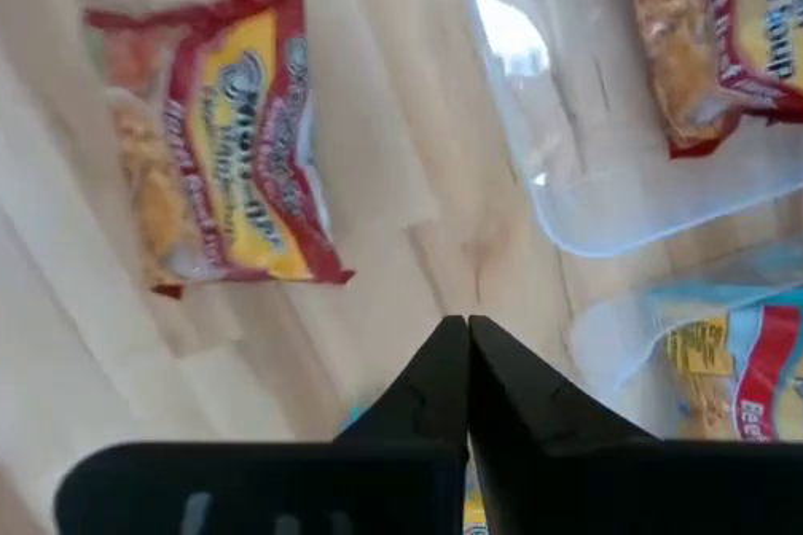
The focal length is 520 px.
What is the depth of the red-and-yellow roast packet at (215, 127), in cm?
24.5
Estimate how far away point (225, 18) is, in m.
0.24
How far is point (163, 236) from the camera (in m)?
0.26
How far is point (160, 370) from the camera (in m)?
0.30
